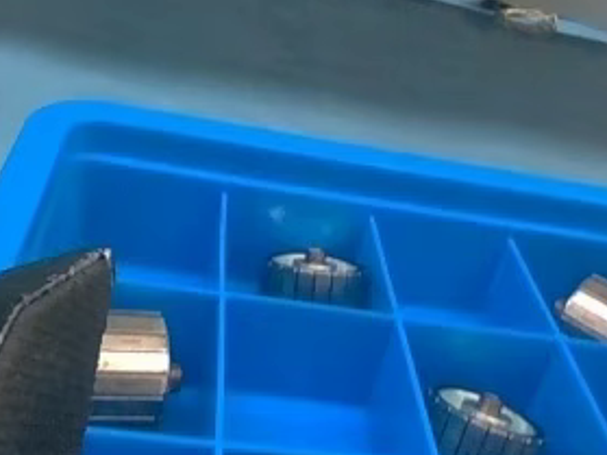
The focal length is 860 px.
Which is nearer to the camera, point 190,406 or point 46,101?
point 190,406

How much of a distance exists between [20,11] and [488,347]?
0.345 metres

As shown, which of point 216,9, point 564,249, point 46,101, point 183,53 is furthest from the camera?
point 216,9

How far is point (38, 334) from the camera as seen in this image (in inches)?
3.29

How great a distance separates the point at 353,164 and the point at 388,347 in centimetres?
6.6

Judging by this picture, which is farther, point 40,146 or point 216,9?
point 216,9

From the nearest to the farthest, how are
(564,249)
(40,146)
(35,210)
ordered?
(35,210) < (40,146) < (564,249)

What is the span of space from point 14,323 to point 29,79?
351 mm

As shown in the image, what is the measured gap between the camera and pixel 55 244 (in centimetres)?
24.8

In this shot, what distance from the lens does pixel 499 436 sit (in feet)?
0.758

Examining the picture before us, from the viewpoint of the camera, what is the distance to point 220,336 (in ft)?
0.719

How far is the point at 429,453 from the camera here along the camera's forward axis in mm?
208

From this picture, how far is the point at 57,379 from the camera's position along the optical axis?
88mm

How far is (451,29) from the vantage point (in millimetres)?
620

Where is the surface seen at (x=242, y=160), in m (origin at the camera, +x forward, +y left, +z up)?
(0.278, 0.020, 0.022)

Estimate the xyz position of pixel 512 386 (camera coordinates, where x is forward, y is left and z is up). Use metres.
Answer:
(0.258, -0.062, -0.047)

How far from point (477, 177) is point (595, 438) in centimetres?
9.9

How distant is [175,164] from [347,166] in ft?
0.184

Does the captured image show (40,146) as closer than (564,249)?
Yes

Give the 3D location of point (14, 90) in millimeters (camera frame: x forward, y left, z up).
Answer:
(393, 134, 63)

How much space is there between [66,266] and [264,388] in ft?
0.529

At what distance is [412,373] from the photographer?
0.753ft

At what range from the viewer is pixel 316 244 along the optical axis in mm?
287
